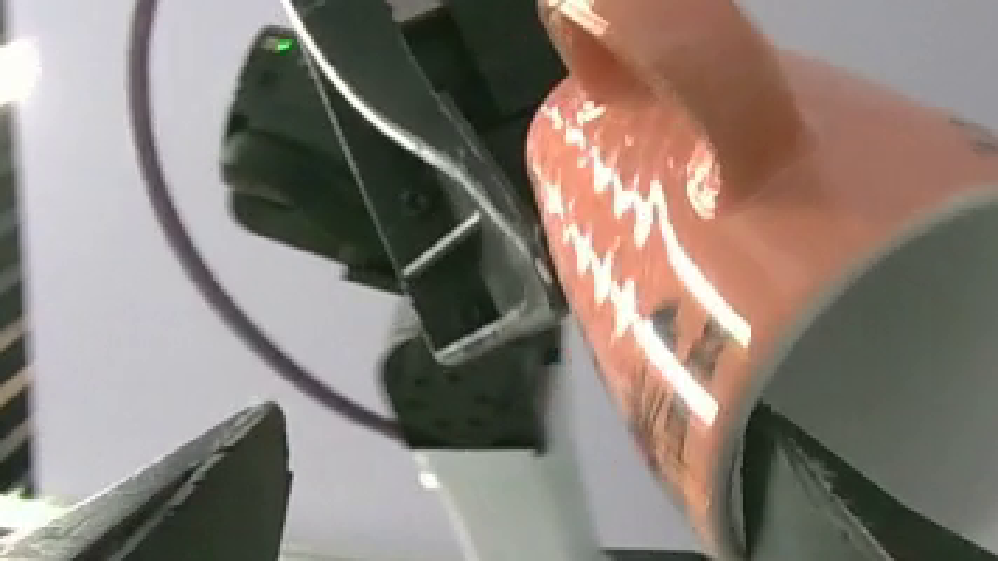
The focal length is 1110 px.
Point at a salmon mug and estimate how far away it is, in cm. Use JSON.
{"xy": [786, 234], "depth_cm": 13.0}
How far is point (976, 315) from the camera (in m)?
0.17
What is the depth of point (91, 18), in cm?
74.7
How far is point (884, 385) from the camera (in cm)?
17.6
